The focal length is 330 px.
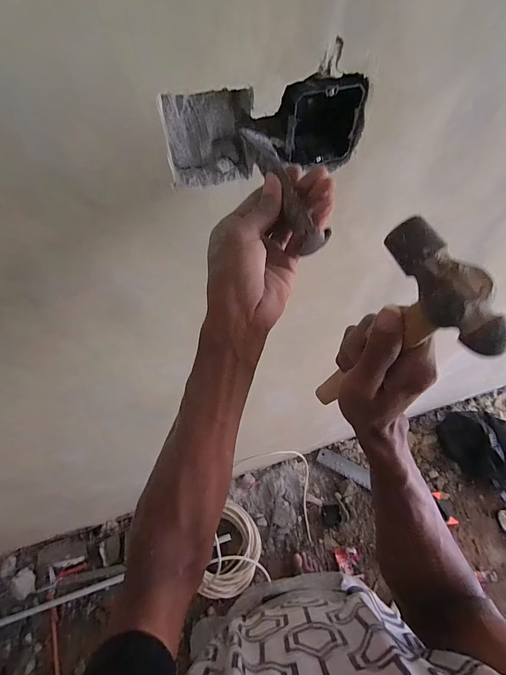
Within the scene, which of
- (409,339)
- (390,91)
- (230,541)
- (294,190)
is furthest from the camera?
(230,541)

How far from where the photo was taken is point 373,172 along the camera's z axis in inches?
14.32

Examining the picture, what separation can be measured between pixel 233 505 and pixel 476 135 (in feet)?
4.092

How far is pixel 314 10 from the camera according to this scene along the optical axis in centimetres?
23.8

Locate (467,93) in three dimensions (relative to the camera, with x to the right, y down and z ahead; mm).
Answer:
(205, -232, 319)

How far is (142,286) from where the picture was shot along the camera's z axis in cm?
39.9

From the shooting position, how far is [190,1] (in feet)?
0.714

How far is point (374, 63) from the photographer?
0.275 m

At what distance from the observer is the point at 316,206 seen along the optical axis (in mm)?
264

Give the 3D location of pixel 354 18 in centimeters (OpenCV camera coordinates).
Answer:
(7.5, -23.6, 24.8)

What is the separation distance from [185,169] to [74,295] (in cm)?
19.0

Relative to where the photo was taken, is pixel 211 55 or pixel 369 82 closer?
pixel 211 55

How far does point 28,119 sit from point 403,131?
1.077ft

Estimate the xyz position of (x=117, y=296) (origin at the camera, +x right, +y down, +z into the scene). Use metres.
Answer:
(-0.164, -0.050, 0.404)

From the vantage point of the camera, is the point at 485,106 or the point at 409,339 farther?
the point at 485,106

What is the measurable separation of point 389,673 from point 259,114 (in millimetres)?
440

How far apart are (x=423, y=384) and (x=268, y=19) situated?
283mm

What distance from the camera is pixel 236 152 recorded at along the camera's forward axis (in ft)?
1.036

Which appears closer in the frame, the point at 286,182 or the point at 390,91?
the point at 286,182

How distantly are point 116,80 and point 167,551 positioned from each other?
36.3 cm

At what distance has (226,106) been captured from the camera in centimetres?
29.4

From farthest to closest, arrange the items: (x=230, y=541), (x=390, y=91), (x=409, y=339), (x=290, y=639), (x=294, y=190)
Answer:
(x=230, y=541)
(x=290, y=639)
(x=390, y=91)
(x=294, y=190)
(x=409, y=339)

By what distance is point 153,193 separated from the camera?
30.9cm
